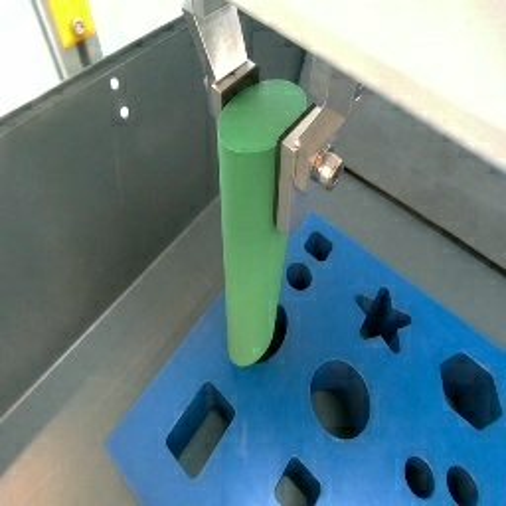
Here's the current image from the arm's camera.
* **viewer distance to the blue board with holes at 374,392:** 22.0 centimetres
